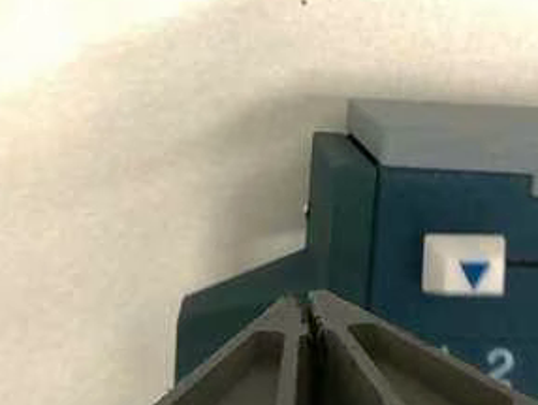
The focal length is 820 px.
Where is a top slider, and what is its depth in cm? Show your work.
Position in the image: (461, 268)
Opposite edges: (422, 265), (505, 265)
Size in the image = 505 − 422 = 83 px
Actual size ≈ 2.0 cm
Distance = focal length × actual size / size in the image = 820 × 2.0 / 83 = 19.8 cm
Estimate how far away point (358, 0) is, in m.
0.28
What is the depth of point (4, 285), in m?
0.29
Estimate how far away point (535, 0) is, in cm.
27.6
